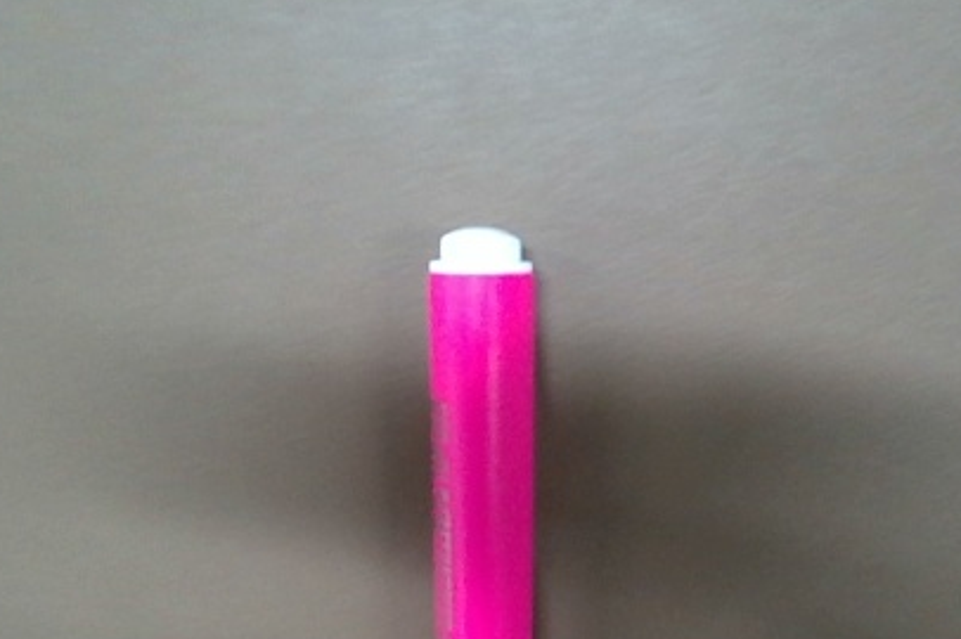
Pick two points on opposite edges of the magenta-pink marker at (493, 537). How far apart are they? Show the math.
True size ≈ 1.5 cm
Opposite edges: (434, 537), (533, 537)
Apparent size = 533 − 434 = 99 px
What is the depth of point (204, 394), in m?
0.145
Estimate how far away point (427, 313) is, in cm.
14.1
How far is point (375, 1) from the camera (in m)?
0.131
